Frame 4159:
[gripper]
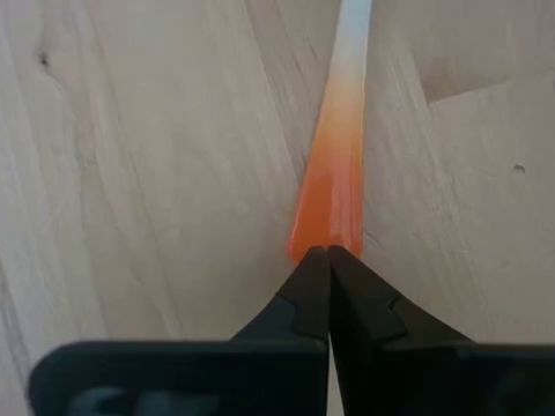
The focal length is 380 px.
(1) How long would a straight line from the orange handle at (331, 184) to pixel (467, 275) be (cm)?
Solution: 4.7cm.
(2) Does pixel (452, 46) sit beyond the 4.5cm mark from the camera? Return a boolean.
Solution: True
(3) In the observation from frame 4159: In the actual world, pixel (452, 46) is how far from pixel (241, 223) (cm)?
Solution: 8.0cm.
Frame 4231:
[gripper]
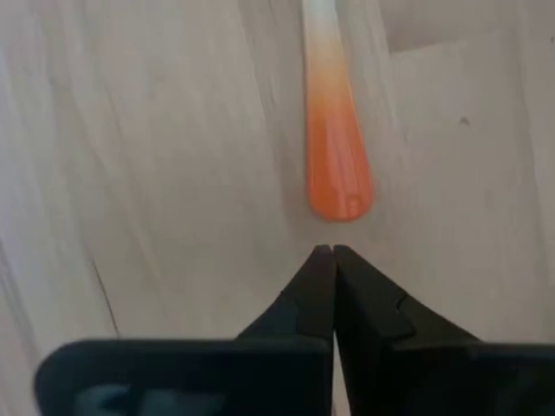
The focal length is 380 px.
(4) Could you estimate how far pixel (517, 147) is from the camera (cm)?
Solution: 12.0cm.
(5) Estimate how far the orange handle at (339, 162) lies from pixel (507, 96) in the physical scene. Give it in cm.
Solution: 6.0cm.
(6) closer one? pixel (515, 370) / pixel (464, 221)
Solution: Pixel (515, 370).
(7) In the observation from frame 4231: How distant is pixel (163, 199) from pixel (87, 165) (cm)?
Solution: 2.4cm.
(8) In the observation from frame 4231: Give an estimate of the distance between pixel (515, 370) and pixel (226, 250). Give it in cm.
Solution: 9.1cm.
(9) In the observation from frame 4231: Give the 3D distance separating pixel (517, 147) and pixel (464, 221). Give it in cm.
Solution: 3.0cm.
